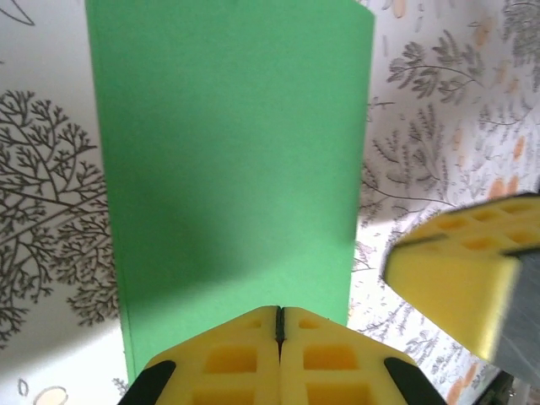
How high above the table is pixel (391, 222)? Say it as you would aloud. zero centimetres
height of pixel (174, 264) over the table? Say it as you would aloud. zero centimetres
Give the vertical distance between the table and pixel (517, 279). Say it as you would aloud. seven centimetres
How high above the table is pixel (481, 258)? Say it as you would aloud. six centimetres
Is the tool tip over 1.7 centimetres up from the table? yes
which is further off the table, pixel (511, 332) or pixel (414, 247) pixel (511, 332)
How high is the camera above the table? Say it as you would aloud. nine centimetres
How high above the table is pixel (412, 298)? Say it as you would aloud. four centimetres
